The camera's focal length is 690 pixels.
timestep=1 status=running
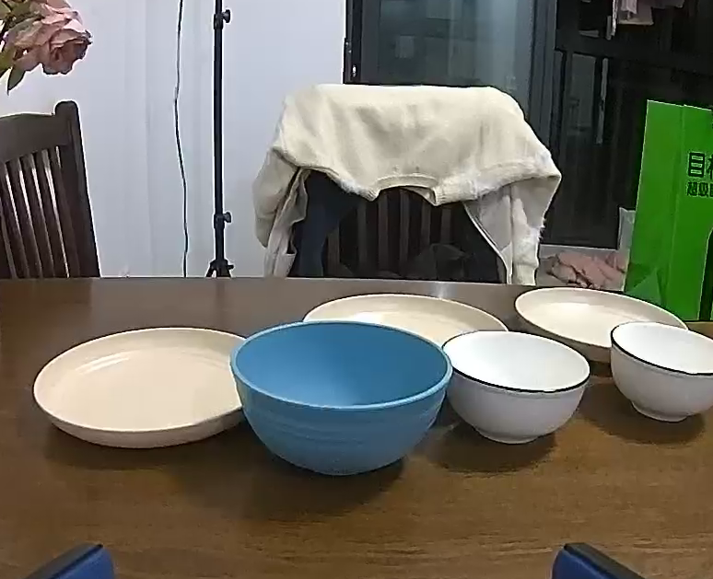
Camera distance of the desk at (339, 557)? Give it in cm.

37.6 centimeters.

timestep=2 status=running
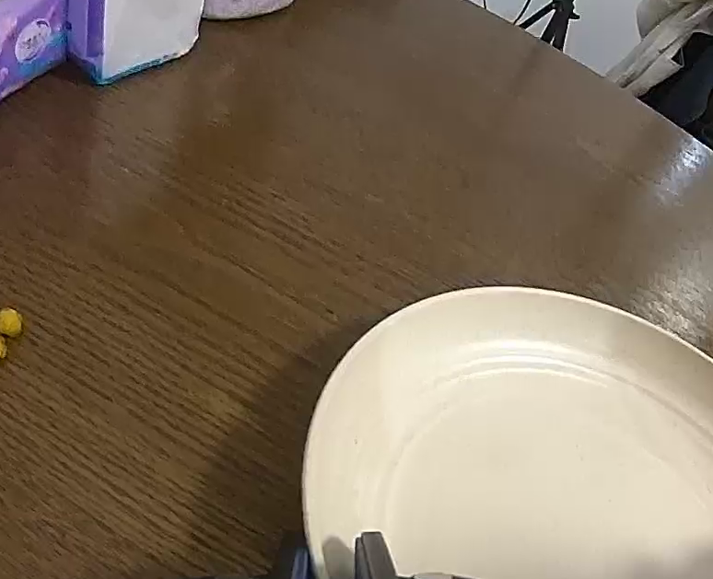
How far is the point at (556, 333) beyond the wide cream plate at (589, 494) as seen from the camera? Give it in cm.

3.2 centimeters.

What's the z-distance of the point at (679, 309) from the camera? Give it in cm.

31.6 centimeters.

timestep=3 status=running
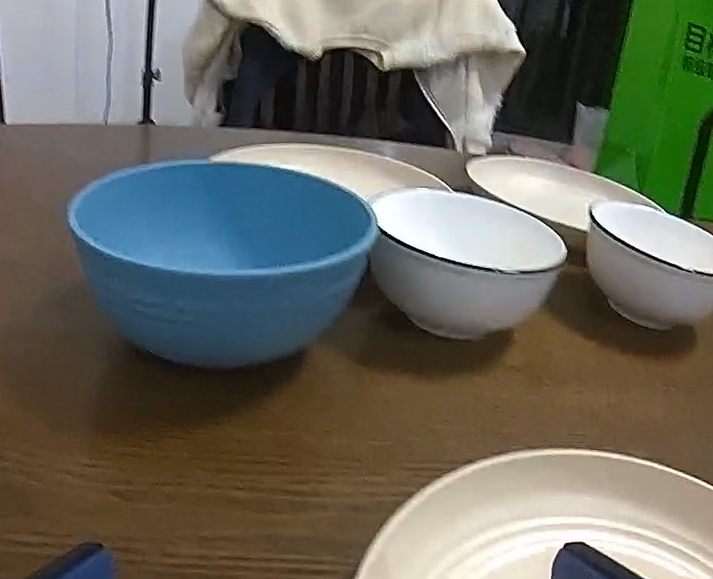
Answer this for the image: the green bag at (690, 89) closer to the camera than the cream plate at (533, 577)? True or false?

False.

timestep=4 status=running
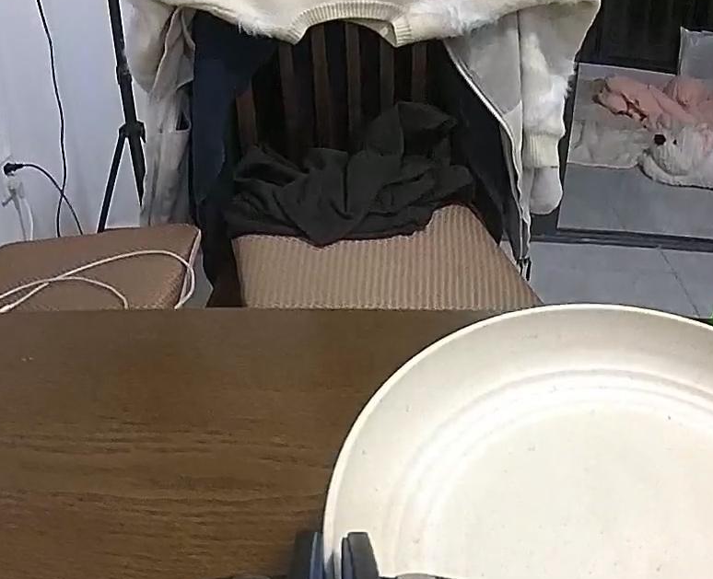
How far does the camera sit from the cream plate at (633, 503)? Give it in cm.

20.8 centimeters.

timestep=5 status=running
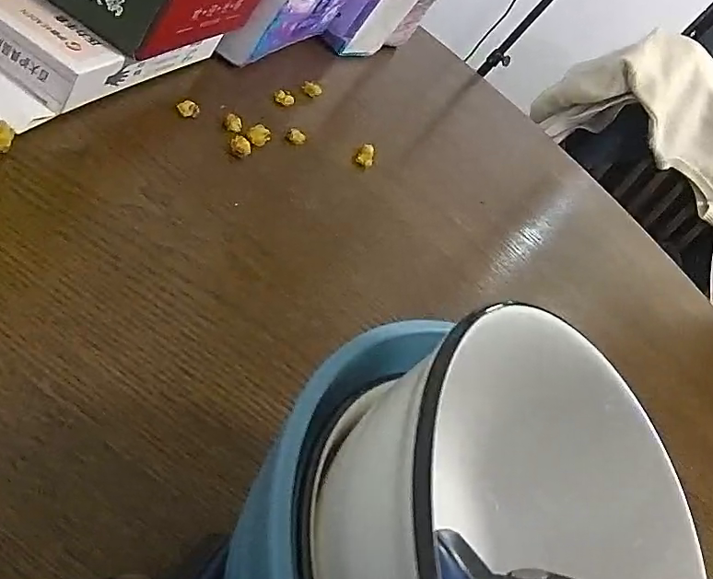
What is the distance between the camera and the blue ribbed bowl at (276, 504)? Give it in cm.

10.9 centimeters.

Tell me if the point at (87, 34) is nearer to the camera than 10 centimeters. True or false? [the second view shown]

False.

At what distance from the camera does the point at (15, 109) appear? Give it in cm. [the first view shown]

110.4 centimeters.

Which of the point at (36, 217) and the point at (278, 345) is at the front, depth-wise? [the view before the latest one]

The point at (278, 345).

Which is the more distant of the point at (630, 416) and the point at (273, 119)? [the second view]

The point at (273, 119).

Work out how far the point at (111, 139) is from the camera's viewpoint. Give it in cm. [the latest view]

26.7 centimeters.

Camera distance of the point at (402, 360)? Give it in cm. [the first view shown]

52.1 centimeters.

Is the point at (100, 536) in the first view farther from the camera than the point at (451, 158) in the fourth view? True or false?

False.

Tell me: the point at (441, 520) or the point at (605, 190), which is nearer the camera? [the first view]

The point at (441, 520).

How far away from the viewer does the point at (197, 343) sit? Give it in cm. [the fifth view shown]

22.2 centimeters.

